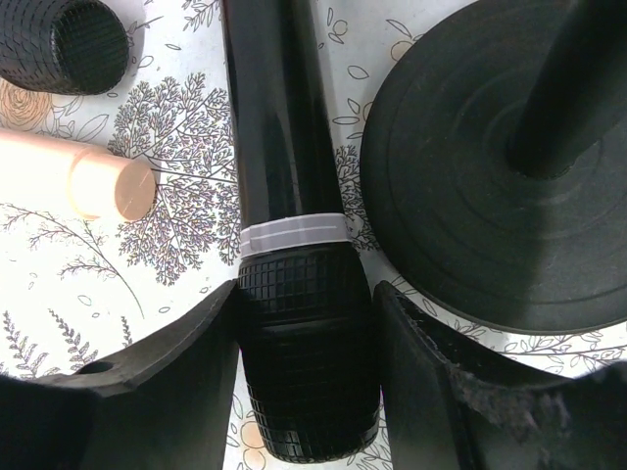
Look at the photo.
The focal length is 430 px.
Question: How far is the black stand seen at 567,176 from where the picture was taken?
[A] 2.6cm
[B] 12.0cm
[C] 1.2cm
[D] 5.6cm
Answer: [B] 12.0cm

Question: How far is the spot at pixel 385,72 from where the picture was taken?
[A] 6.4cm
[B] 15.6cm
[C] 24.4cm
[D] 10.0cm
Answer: [B] 15.6cm

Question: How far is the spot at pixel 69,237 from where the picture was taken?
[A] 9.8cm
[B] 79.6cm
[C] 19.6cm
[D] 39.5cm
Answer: [C] 19.6cm

